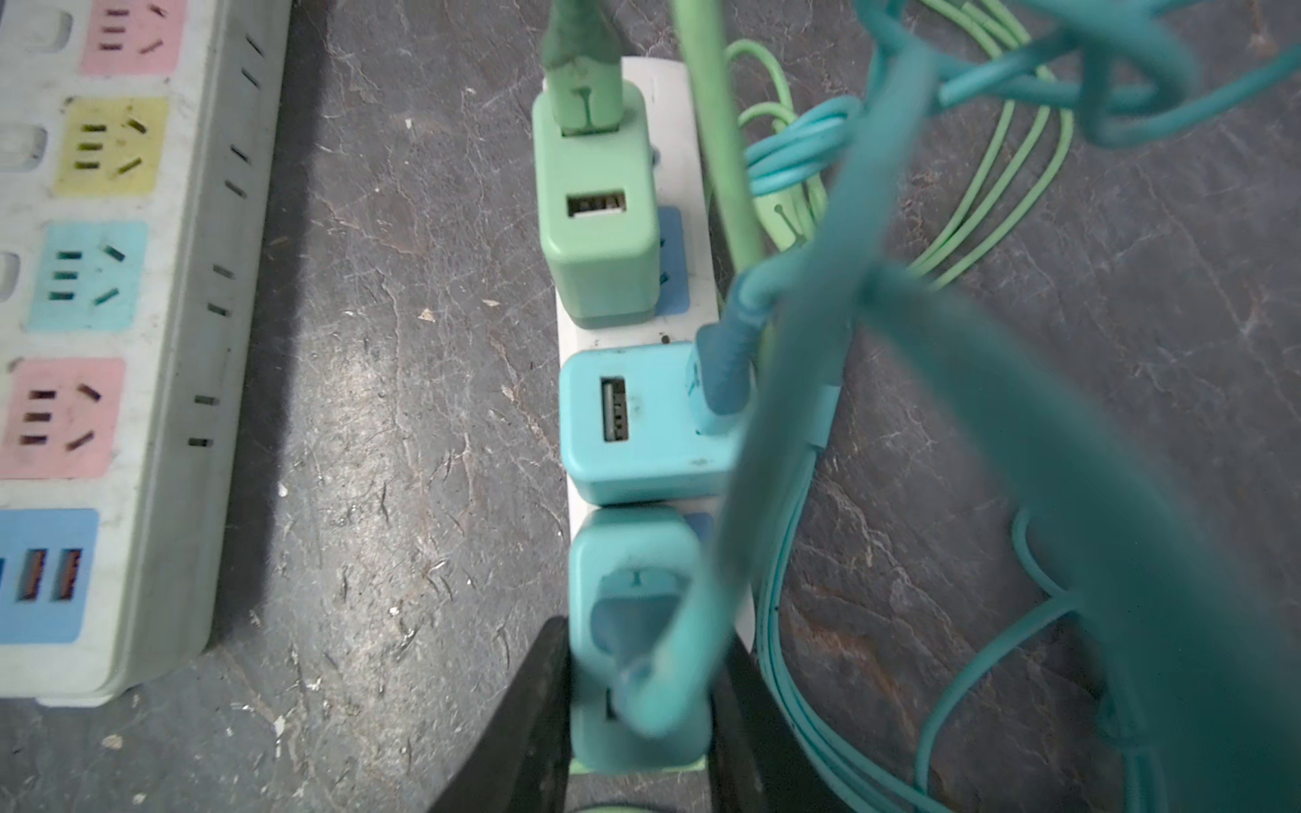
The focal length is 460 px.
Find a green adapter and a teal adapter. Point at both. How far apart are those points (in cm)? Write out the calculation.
Green adapter: at (598, 218), depth ≈ 9.6 cm
Teal adapter: at (639, 452), depth ≈ 8.7 cm
Gap across the image ≈ 4.6 cm
Depth gap = 9.6 - 8.7 = 0.9 cm
Straight-line distance = sqrt(gap across the image^2 + depth gap^2) = sqrt(4.6^2 + 0.9^2) = 4.7 cm
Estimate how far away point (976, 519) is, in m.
0.16
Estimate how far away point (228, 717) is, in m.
0.15
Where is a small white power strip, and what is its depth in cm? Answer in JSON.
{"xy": [137, 86], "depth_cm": 15.3}
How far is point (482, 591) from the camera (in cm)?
15.6
